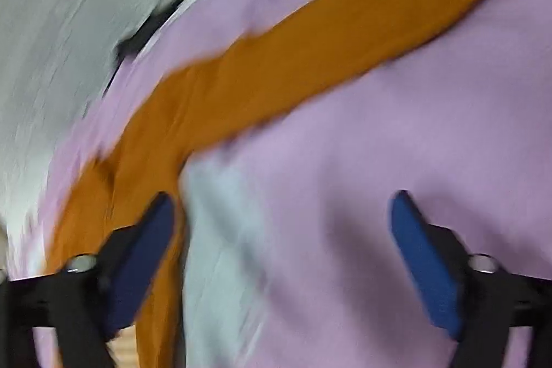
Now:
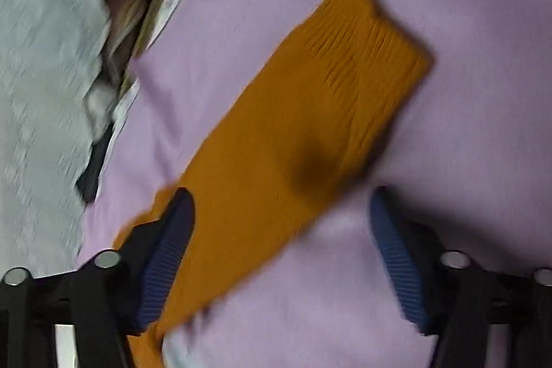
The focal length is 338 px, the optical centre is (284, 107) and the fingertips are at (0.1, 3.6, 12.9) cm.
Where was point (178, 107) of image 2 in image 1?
out of view
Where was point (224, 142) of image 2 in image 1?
[330, 3]
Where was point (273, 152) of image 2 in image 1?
[376, 14]
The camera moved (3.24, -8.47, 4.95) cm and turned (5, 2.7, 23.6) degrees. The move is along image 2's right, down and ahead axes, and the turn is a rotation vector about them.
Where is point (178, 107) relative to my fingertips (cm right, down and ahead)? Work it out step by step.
Same point in image 1: out of view, so can't triangulate
Depth by eye ≈ 26.6 cm
Right of the camera ≈ -8.6 cm
Down from the camera ≈ 0.0 cm
From the fingertips = (right, down, depth) - fingertips = (-8.6, 0.0, 26.6) - (0.1, 3.6, 12.9) = (-8.7, -3.6, 13.7) cm
If I closed now, would that point be between the fingertips? no
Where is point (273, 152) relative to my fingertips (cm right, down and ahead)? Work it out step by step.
Same point in image 1: (376, 14)
Lens distortion: too large to triangulate
Depth by eye ≈ 15.4 cm
Right of the camera = (x - centre x) * depth / focal length = (273 - 284) * 15.4 / 338 = -0.5 cm
Down from the camera = (y - centre y) * depth / focal length = (152 - 107) * 15.4 / 338 = 2.1 cm
From the fingertips = (right, down, depth) - fingertips = (-0.5, 2.1, 15.4) - (0.1, 3.6, 12.9) = (-0.6, -1.5, 2.5) cm
If I closed now, would that point be between the fingertips? no
